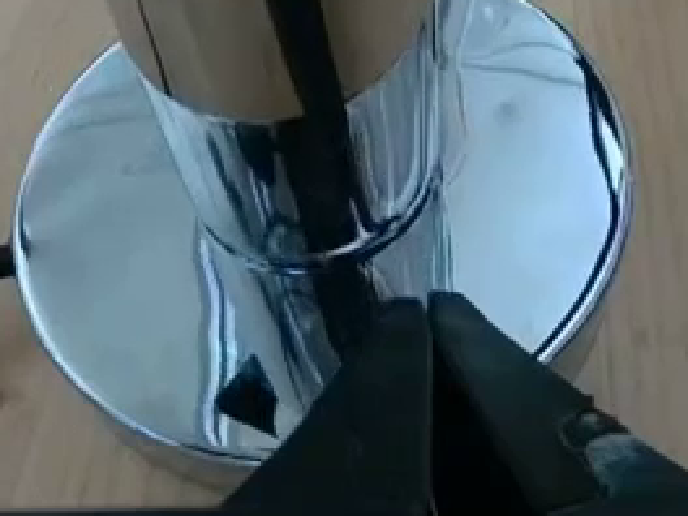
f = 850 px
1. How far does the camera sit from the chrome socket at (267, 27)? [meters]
Maybe 0.078 meters.
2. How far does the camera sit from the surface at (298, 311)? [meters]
Maybe 0.113 meters.
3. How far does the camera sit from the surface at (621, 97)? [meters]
Maybe 0.147 meters.
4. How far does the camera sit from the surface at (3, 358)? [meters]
Maybe 0.135 meters.
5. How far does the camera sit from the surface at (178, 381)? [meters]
Maybe 0.113 meters.
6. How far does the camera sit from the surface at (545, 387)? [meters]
Maybe 0.081 meters.
